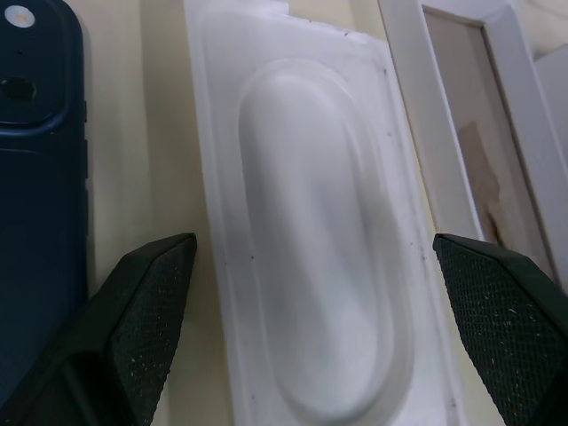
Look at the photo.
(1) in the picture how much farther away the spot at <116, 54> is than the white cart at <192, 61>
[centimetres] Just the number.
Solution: no white cart in view
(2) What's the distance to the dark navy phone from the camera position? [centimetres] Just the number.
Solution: 8.2
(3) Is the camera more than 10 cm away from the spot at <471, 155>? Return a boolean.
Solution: true
